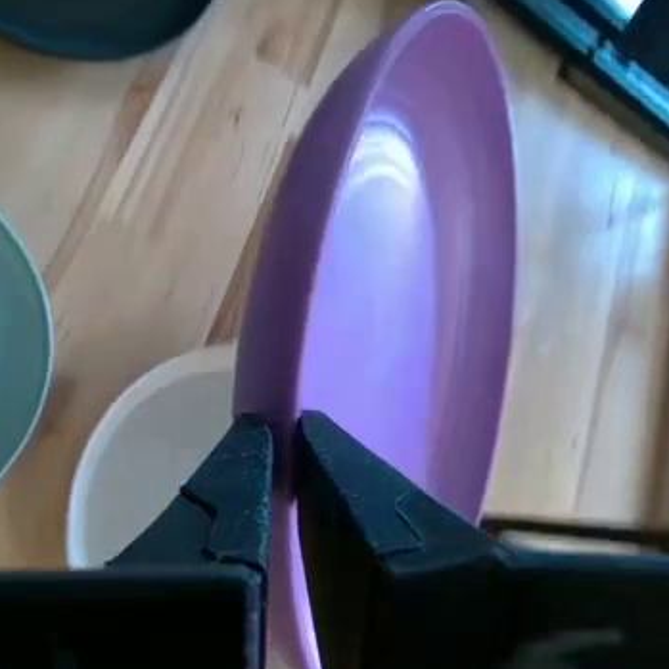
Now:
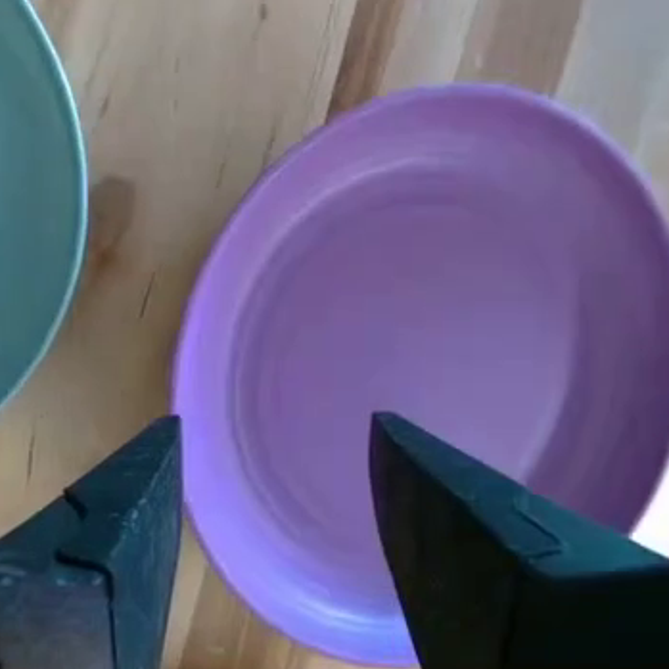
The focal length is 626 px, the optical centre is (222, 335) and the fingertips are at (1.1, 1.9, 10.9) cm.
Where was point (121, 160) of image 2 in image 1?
[69, 362]
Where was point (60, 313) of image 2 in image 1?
[25, 437]
